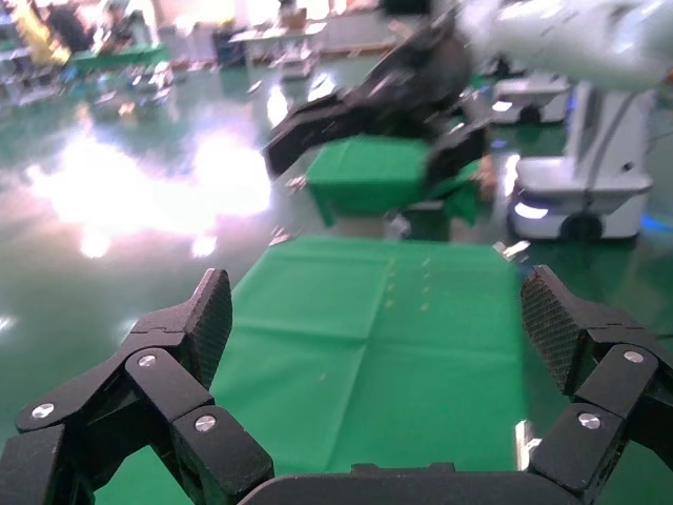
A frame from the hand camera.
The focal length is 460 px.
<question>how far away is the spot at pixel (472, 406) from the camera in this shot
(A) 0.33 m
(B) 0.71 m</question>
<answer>B</answer>
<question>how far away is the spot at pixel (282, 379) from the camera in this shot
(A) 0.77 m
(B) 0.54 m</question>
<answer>A</answer>
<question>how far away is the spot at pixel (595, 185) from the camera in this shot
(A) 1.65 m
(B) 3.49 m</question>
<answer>A</answer>
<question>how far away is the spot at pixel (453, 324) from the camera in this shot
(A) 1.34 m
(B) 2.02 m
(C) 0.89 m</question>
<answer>C</answer>
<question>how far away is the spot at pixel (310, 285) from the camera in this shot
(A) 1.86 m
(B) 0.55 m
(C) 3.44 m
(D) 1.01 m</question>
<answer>D</answer>
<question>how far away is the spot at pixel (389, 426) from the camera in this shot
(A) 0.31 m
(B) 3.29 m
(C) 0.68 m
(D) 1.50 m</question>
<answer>C</answer>
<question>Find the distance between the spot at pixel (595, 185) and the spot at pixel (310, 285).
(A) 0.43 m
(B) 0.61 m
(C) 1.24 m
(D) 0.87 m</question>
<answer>C</answer>
